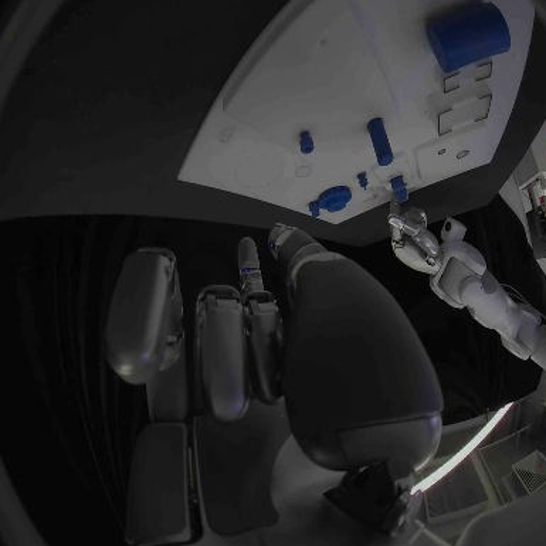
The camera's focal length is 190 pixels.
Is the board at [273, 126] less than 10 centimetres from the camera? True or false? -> false
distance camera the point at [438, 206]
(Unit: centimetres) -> 42 centimetres
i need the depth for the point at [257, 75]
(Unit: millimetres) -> 104 millimetres
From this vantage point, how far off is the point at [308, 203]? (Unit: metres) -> 0.34 metres
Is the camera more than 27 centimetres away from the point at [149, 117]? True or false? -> false
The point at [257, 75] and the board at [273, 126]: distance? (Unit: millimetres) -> 48 millimetres
